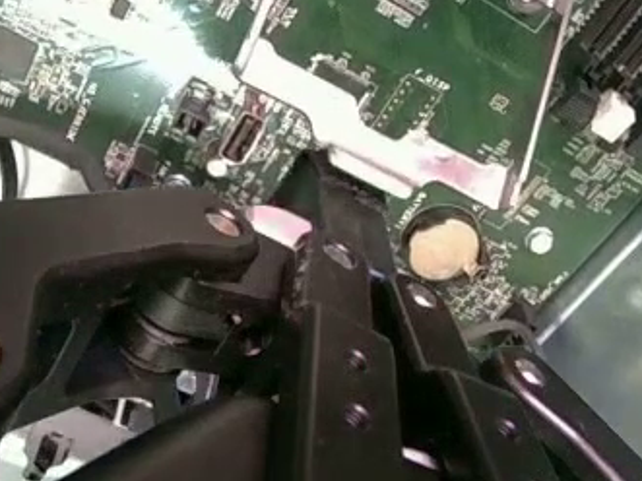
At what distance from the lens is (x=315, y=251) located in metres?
0.121

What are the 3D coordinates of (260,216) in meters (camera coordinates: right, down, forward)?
(-0.011, -0.004, 0.138)

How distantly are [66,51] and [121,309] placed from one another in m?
0.101

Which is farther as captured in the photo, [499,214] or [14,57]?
[499,214]

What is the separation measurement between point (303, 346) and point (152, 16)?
118 mm

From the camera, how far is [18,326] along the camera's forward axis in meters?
0.072

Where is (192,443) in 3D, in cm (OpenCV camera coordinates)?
(-1.3, 2.0, 7.6)

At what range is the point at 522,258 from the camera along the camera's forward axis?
0.729ft

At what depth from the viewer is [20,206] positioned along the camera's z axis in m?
0.089

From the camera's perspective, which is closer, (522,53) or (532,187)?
(522,53)

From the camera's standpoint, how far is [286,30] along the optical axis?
184 millimetres

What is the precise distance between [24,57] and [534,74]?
125mm

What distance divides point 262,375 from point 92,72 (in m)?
0.117

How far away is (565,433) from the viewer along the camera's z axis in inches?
4.29

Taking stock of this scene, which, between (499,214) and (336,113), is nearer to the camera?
(336,113)

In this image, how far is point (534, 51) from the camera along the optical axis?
18.9 centimetres

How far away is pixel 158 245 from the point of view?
0.323 feet
